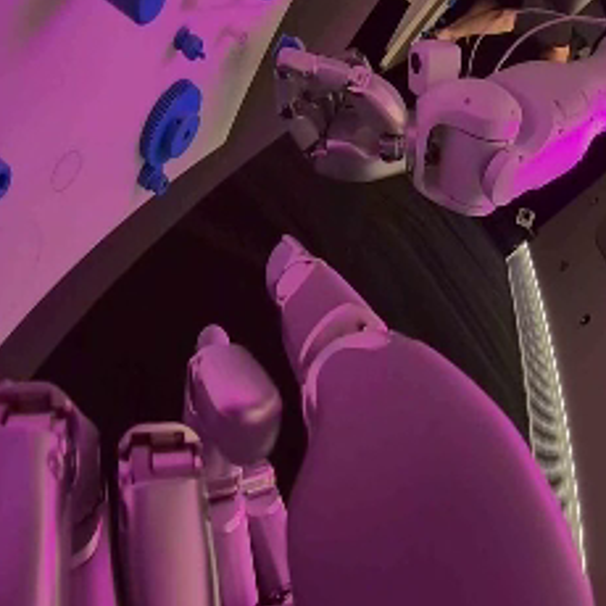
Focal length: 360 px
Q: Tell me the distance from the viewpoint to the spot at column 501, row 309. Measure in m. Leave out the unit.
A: 2.132
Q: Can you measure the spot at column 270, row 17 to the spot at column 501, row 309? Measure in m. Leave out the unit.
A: 2.269
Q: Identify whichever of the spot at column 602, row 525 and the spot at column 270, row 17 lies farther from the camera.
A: spot at column 602, row 525
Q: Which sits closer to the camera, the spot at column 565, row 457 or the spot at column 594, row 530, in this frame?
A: spot at column 594, row 530
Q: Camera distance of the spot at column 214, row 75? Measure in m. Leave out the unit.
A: 0.294
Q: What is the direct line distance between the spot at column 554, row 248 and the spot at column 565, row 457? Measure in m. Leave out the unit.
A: 1.525
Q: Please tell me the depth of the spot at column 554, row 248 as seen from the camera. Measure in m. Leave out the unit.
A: 2.341
